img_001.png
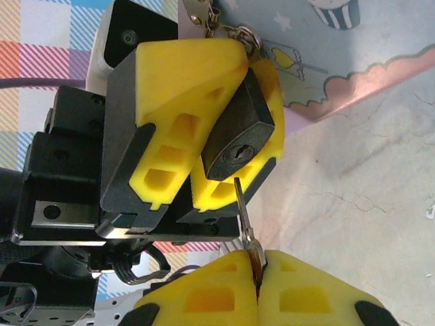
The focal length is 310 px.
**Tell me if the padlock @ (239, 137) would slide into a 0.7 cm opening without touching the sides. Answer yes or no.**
no

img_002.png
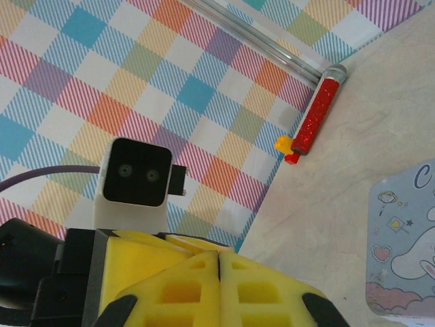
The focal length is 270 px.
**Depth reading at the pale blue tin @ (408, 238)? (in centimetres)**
21.6 cm

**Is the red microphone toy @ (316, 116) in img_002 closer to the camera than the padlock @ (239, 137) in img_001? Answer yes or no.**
no

